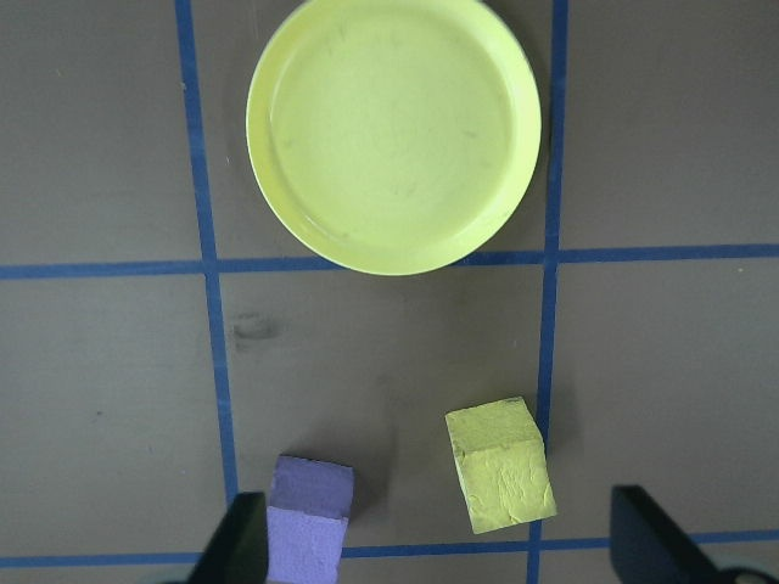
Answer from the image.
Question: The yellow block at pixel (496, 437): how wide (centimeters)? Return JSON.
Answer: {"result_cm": 5.8}

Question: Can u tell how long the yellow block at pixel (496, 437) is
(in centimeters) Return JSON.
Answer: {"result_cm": 8.3}

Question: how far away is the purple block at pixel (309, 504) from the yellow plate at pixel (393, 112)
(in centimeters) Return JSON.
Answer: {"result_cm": 26.8}

